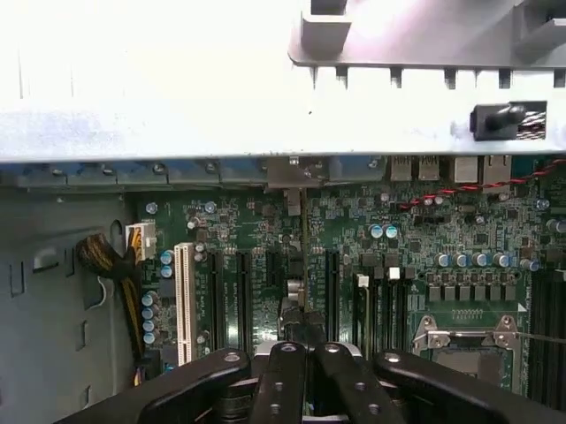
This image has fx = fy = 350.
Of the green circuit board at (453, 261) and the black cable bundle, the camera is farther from the green circuit board.
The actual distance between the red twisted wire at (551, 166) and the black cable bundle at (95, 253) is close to 11.1 in.
